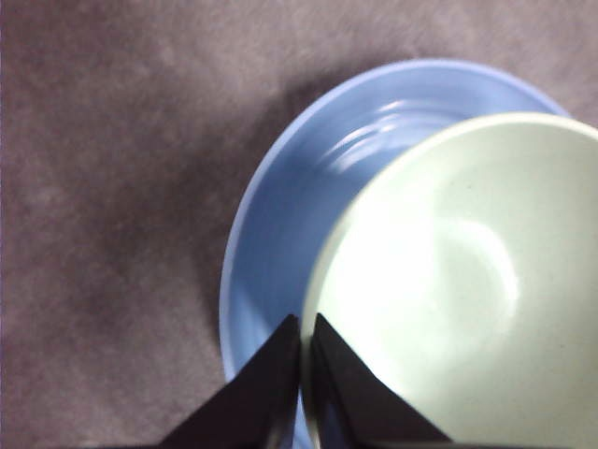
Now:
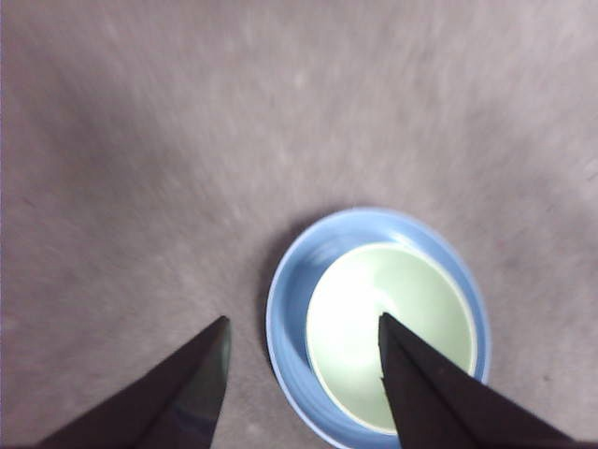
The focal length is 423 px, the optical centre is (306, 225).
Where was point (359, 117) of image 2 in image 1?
out of view
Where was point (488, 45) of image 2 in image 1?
out of view
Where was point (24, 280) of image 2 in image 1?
out of view
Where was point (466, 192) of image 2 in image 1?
out of view
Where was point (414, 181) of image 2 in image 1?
[528, 19]
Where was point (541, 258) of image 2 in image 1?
out of view
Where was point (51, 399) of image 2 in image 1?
out of view
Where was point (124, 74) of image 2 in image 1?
out of view
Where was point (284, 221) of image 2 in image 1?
[272, 78]
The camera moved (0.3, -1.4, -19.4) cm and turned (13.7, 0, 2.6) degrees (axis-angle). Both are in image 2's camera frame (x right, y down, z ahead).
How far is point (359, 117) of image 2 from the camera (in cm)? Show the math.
Same point in image 1: out of view, so can't triangulate
Estimated depth ≈ 45.5 cm
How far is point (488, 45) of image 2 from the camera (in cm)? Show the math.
Same point in image 1: out of view, so can't triangulate
Estimated depth ≈ 55.5 cm
